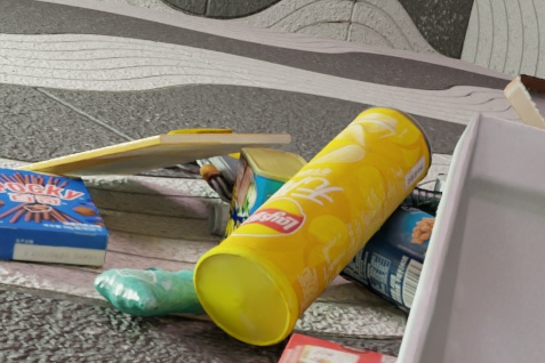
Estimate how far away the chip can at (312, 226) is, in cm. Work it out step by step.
Edge pixels: (416, 122), (215, 324)
Actual size across the line of sight ≈ 19.4 cm
Size in pixels = sqrt((416 - 215)^2 + (324 - 122)^2) = 285 px
Focal length ≈ 1050 px
Depth = focal length * actual size / size in pixels = 1050 * 19.4 / 285 = 71.5 cm
